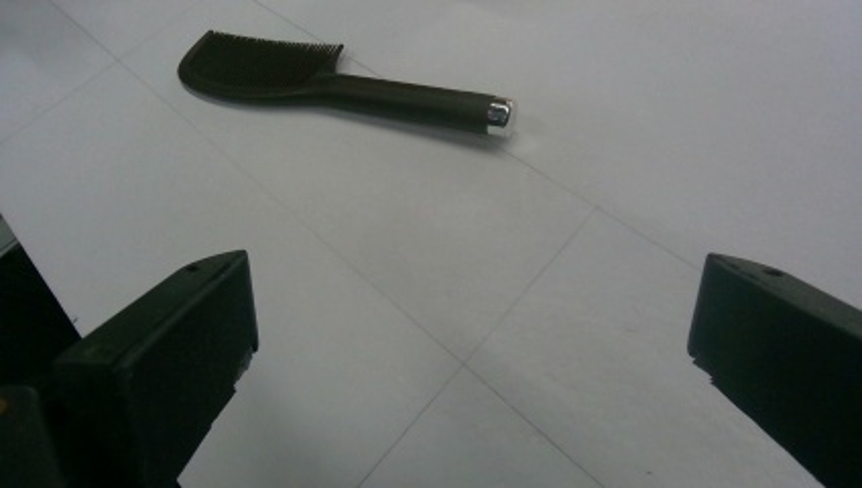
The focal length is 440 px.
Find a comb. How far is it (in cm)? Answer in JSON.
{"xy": [238, 68], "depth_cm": 26.5}
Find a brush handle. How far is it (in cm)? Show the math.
Location: (462, 110)
Endpoints: (412, 120), (418, 86)
Size in pixels = √((418 - 412)² + (120 - 86)²) = 35 px
Physical size ≈ 1.7 cm
Distance from the camera = focal length · physical size / size in pixels = 440 · 1.7 / 35 = 21.4 cm
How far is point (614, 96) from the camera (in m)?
0.226
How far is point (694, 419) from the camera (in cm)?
16.0
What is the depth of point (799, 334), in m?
0.070
